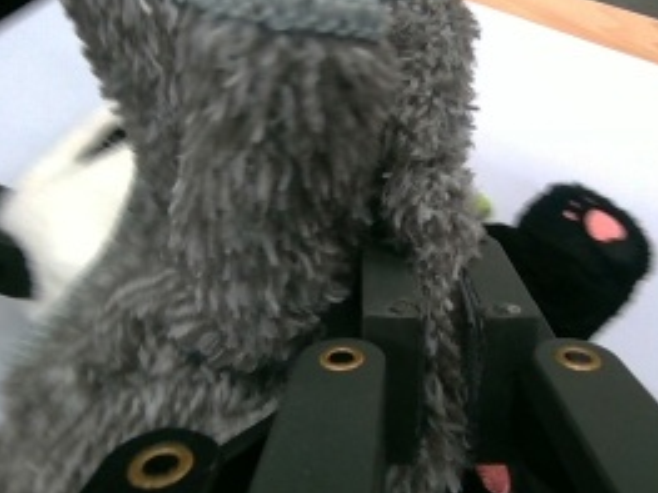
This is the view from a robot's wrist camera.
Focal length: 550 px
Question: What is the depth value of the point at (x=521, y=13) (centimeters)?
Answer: about 38.3 cm

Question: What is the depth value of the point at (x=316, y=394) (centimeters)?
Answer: about 6.4 cm

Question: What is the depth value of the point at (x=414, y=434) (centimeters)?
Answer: about 7.7 cm

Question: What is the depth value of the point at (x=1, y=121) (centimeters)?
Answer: about 40.4 cm

